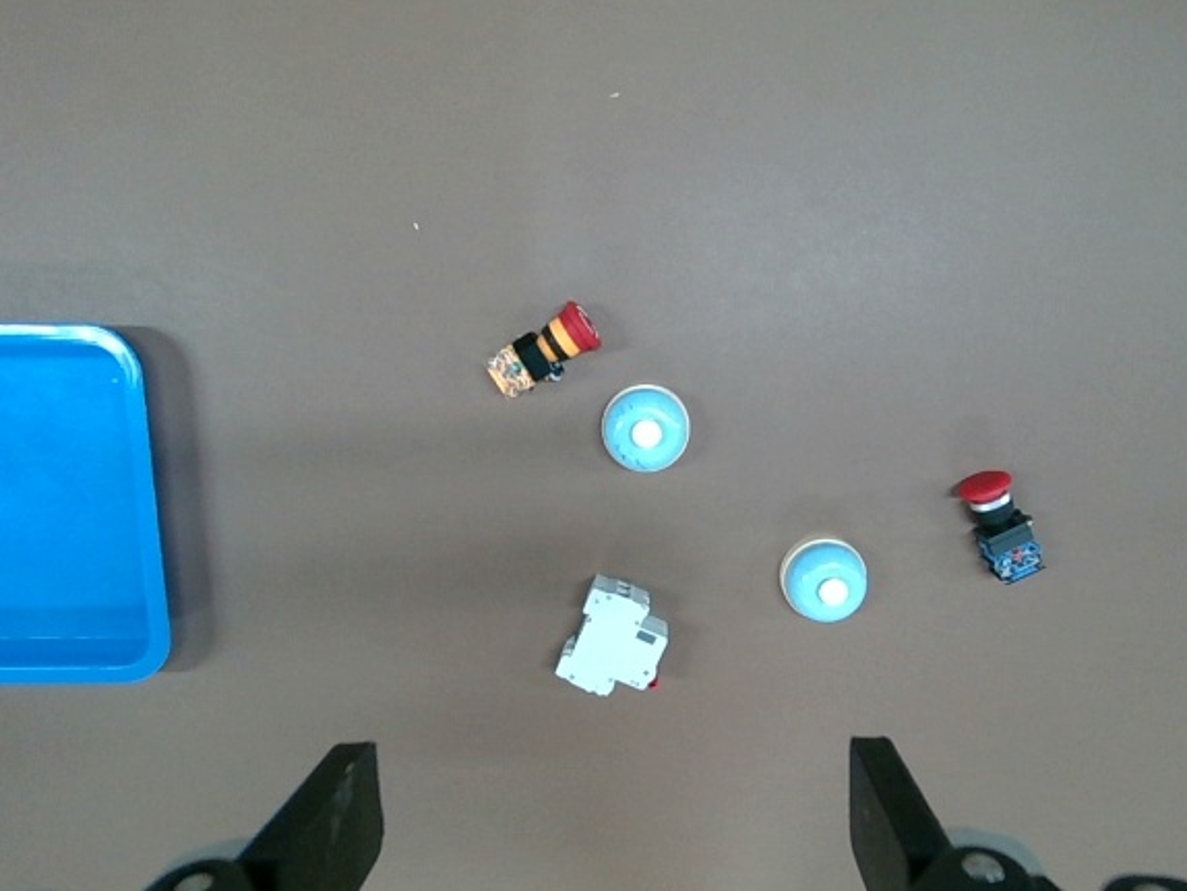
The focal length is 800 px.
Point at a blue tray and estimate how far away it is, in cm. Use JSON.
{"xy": [85, 617], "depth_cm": 61.1}
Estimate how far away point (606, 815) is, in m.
0.64
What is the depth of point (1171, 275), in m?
0.57
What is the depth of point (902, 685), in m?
0.63
